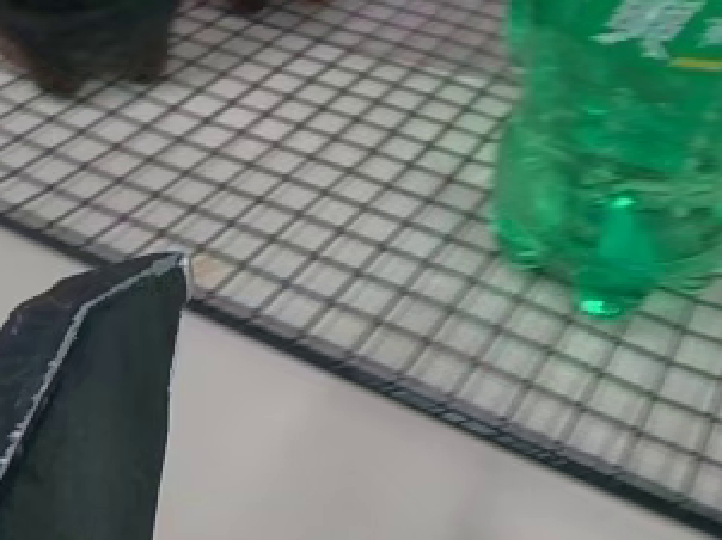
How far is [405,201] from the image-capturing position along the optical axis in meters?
0.264

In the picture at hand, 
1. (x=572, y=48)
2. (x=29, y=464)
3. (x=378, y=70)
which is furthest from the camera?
(x=378, y=70)

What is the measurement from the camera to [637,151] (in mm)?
203

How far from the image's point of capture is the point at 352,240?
0.251 m

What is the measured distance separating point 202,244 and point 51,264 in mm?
37

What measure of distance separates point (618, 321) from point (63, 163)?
6.20 inches

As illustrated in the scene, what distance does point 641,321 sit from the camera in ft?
0.767

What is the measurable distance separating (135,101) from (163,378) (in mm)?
217

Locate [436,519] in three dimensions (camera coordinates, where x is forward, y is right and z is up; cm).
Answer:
(19.1, 1.5, -4.9)

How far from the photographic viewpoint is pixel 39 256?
24.2 cm

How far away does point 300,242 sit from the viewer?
0.249 meters

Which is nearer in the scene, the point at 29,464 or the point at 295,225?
the point at 29,464

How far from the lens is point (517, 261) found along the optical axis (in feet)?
0.806

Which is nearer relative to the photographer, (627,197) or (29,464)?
(29,464)

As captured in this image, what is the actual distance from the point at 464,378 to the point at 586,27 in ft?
0.272

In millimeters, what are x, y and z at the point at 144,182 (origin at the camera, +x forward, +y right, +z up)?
(265, -59, 25)

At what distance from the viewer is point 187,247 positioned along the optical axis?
0.245 m

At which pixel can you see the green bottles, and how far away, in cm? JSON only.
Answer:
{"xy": [689, 13], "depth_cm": 17.3}
